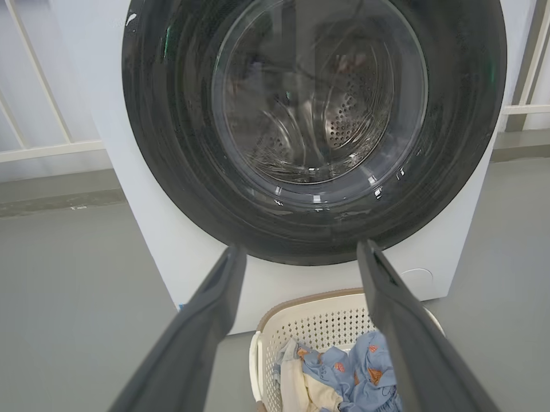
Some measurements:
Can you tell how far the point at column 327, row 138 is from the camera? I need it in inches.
17.8 in
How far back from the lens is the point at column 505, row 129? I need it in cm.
138.7 cm
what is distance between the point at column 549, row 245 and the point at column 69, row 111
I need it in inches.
69.0 in
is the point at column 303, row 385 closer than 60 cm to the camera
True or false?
True
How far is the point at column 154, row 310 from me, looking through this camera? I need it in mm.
718 mm
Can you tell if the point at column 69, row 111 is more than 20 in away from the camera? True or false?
True
